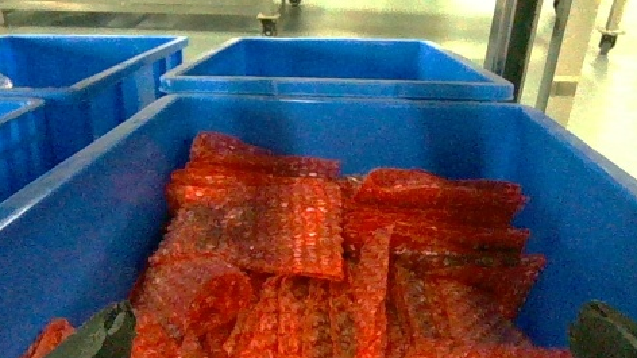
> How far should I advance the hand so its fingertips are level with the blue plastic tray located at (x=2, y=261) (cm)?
Around 12.5 cm to go.
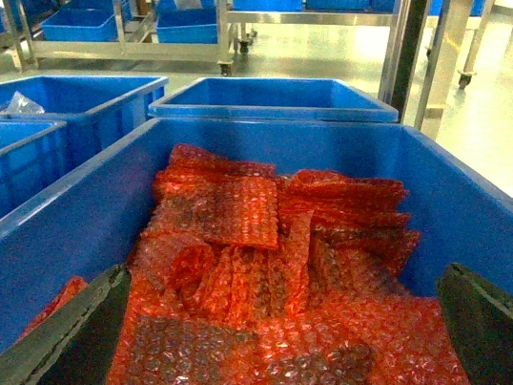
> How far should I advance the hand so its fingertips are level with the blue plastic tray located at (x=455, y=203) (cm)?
Around 21.5 cm to go.
